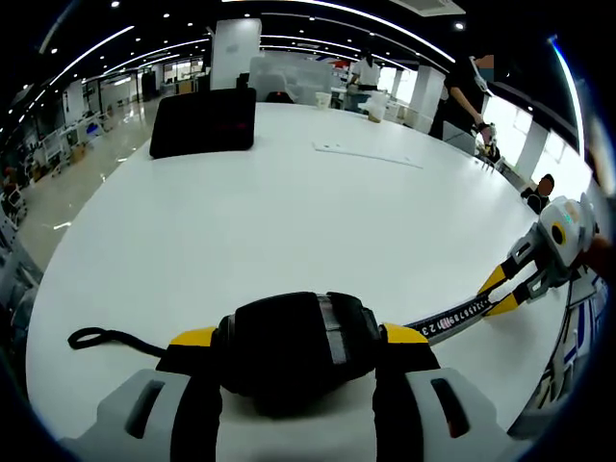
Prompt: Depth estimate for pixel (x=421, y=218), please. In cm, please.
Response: 28.4 centimetres

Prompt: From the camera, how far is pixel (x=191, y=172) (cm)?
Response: 29.4 centimetres

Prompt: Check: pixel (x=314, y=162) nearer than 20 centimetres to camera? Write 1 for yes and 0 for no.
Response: 0

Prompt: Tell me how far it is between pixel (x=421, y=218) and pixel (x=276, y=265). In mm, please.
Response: 239 millimetres

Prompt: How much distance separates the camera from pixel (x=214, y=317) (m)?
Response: 0.145 metres

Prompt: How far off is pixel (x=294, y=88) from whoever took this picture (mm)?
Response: 857 millimetres

